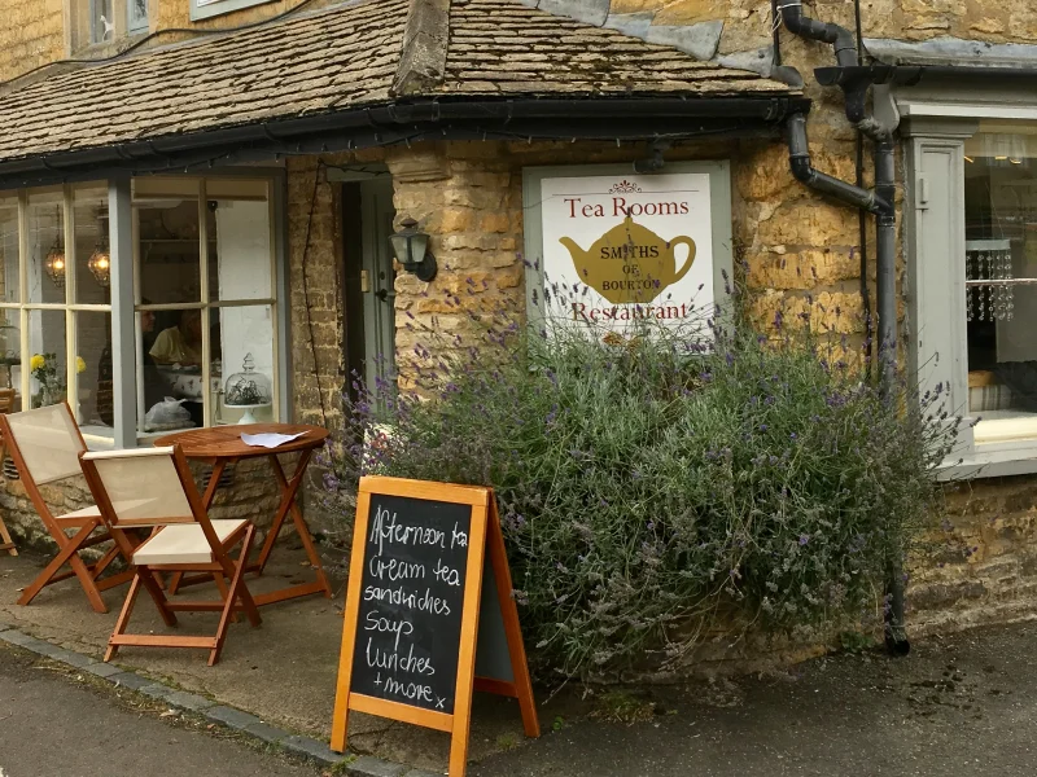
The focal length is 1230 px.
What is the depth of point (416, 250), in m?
6.219
